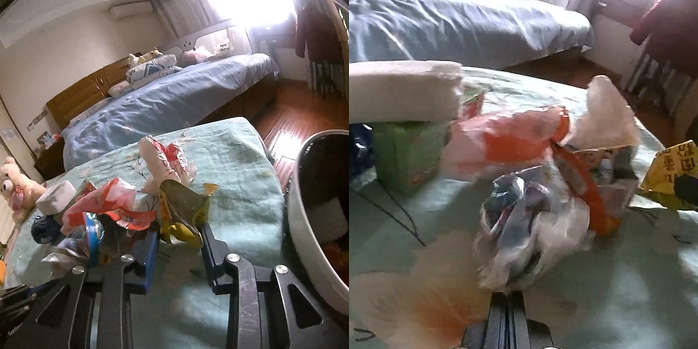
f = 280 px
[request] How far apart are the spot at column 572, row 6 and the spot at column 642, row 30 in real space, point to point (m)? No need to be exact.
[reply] About 0.54 m.
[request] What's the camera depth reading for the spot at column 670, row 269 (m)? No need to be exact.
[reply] About 0.18 m.
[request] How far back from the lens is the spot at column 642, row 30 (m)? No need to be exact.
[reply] About 1.77 m.
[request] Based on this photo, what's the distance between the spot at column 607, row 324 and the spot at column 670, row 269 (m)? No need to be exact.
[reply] About 0.08 m.
